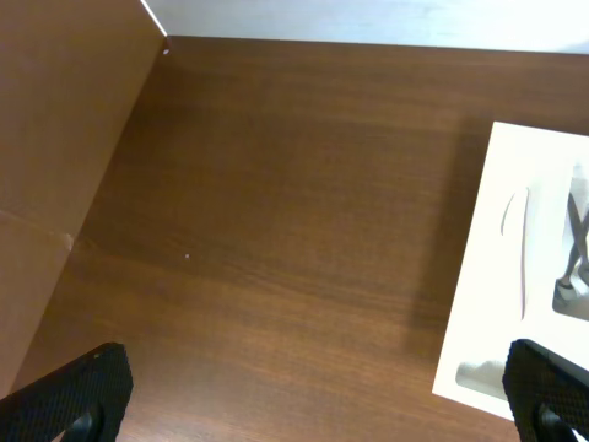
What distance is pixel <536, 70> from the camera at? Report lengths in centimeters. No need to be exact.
about 55 centimeters

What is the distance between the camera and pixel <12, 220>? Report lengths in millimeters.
about 557 millimeters

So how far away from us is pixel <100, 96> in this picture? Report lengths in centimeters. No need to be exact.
about 66 centimeters

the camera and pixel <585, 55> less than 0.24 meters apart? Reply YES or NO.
NO

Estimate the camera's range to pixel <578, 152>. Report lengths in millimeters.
about 452 millimeters

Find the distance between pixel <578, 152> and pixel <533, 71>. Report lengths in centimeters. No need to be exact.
about 17 centimeters

